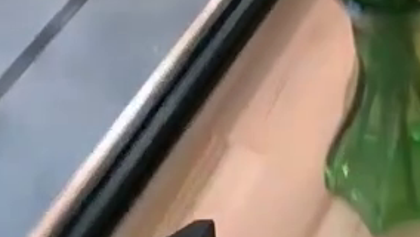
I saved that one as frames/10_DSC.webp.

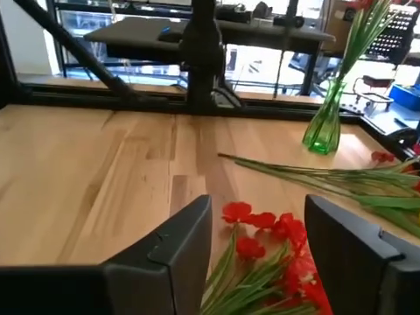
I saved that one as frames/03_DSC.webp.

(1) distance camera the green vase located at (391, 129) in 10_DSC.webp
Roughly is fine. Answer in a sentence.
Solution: The distance from the camera to the green vase located at (391, 129) in 10_DSC.webp is 16 cm.
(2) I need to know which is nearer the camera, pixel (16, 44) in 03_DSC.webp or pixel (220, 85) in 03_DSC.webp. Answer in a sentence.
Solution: Between pixel (16, 44) in 03_DSC.webp and pixel (220, 85) in 03_DSC.webp, the lens is nearest to pixel (220, 85) in 03_DSC.webp.
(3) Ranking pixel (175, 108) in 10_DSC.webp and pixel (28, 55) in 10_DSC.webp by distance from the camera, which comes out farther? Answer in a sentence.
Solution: Of pixel (175, 108) in 10_DSC.webp and pixel (28, 55) in 10_DSC.webp, the more distant from the viewpoint is pixel (28, 55) in 10_DSC.webp.
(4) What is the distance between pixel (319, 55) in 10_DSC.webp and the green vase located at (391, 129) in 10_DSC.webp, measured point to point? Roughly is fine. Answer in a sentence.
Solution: The real-world distance between pixel (319, 55) in 10_DSC.webp and the green vase located at (391, 129) in 10_DSC.webp is approximately 12 cm.
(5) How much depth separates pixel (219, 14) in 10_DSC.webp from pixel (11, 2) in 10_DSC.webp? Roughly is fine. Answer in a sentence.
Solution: Pixel (11, 2) in 10_DSC.webp sits deeper in the scene than pixel (219, 14) in 10_DSC.webp, by 178 cm.
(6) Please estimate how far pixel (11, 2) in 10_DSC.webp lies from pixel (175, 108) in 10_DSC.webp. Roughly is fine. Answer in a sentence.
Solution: From pixel (11, 2) in 10_DSC.webp to pixel (175, 108) in 10_DSC.webp it is 200 cm.
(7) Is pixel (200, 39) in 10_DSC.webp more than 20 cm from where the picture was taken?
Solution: Yes.
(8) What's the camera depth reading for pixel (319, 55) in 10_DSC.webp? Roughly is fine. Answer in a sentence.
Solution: The depth at pixel (319, 55) in 10_DSC.webp is 27 cm.
